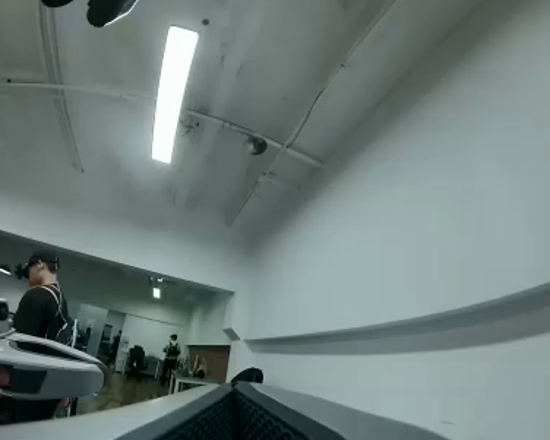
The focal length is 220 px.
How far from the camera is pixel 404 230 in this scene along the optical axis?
47.66 inches

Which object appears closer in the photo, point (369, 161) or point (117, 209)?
point (369, 161)

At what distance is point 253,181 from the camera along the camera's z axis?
2901 millimetres

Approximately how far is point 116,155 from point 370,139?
2.932 metres

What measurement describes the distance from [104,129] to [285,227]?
8.194 ft

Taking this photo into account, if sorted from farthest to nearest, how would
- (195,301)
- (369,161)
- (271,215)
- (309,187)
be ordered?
(195,301), (271,215), (309,187), (369,161)

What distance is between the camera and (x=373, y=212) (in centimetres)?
148.5

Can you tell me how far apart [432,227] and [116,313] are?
5.936 meters

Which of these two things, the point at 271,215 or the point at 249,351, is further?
the point at 271,215

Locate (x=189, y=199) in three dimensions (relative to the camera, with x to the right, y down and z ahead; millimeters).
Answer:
(-1308, -355, 3289)

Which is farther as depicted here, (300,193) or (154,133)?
(300,193)

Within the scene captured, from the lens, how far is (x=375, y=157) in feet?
5.432

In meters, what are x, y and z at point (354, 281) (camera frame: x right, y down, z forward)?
(0.539, 0.388, 1.400)

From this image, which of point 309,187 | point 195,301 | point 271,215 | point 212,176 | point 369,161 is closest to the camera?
point 369,161

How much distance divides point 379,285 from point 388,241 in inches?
10.56

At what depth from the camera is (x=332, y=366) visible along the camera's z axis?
1.408 metres

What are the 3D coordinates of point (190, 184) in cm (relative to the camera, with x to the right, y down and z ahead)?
(-112.3, -51.0, 289.8)

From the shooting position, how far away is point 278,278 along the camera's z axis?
7.878 feet

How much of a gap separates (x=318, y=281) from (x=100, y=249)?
2755 mm

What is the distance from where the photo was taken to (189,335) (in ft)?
15.310

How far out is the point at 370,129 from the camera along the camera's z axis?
1.804 m

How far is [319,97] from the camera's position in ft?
5.472

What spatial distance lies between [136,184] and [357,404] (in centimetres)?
372.3
